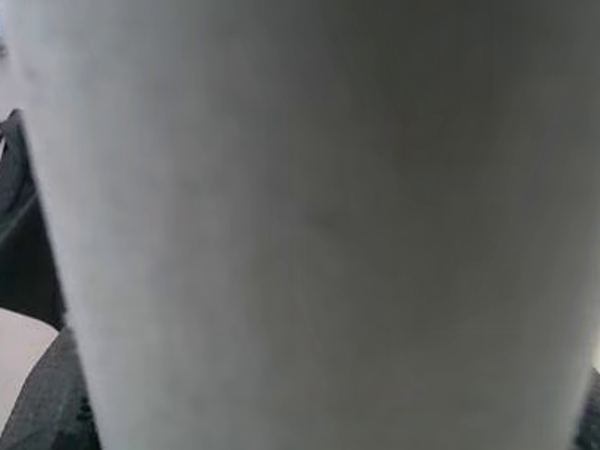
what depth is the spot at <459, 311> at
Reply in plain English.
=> About 5.5 cm.
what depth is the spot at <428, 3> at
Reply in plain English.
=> About 4.2 cm.
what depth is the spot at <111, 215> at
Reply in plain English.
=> About 5.3 cm.
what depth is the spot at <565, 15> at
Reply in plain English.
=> About 4.5 cm.
